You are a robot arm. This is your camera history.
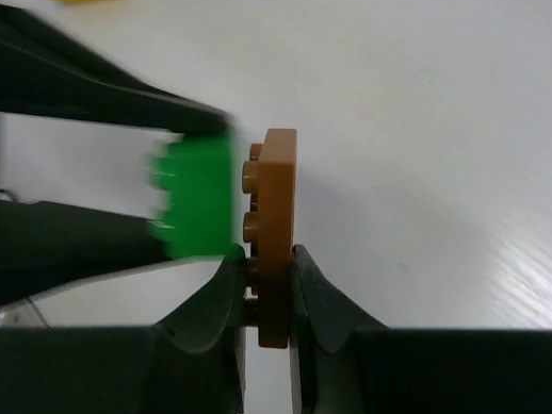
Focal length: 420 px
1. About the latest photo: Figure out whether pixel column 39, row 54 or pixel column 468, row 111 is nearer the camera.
Closer: pixel column 39, row 54
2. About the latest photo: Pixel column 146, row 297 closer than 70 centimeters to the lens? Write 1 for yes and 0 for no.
1
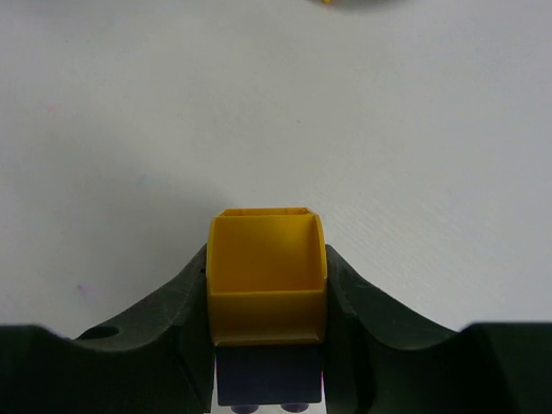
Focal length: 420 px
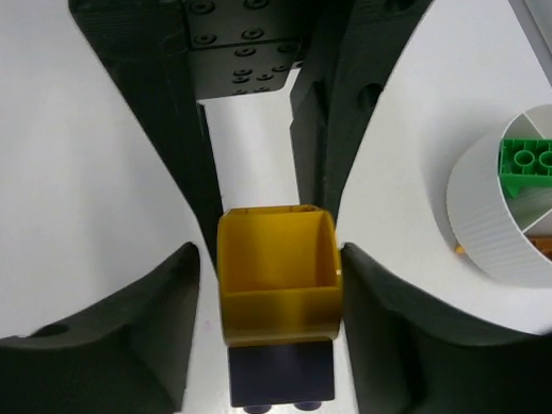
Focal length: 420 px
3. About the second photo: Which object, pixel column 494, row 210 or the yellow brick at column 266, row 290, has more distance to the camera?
My answer is pixel column 494, row 210.
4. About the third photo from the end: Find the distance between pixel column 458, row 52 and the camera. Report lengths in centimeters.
The camera is 27.1 centimeters from pixel column 458, row 52.
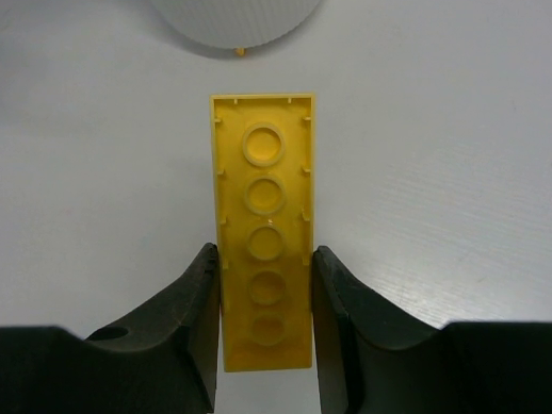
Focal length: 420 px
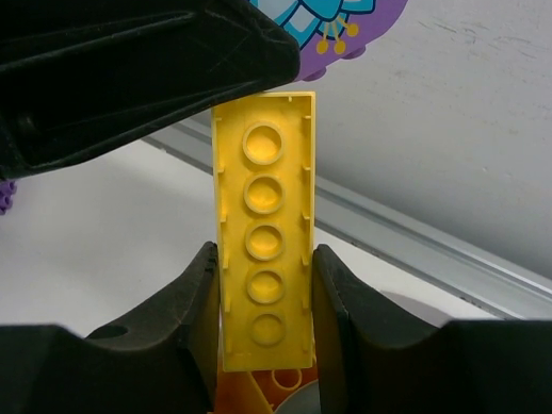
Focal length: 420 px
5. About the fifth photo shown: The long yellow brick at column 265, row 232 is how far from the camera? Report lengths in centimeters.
Roughly 13.7 centimeters.
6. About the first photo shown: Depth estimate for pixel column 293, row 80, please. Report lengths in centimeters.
Maybe 32.0 centimeters.
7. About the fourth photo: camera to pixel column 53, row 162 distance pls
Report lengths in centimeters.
34.0 centimeters or so.
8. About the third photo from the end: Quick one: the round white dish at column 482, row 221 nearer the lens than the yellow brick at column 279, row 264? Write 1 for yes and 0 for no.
0
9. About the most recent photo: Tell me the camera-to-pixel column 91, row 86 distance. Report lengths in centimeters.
I'd say 9.5 centimeters.
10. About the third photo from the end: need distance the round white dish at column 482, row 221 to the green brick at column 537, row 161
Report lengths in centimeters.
Roughly 6.0 centimeters.
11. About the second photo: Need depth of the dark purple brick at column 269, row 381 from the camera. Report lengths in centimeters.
That's 12.5 centimeters.
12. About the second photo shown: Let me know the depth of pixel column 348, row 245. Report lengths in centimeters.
I'd say 25.1 centimeters.
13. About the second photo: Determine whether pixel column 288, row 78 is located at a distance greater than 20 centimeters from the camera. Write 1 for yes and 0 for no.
1
